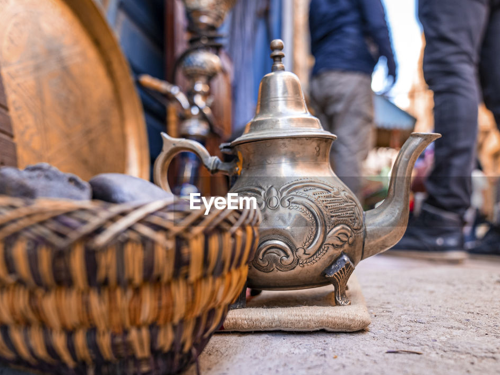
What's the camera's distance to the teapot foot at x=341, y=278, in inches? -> 17.9
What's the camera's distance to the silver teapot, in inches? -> 17.8
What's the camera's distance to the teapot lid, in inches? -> 19.0
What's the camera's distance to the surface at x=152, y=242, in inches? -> 11.0
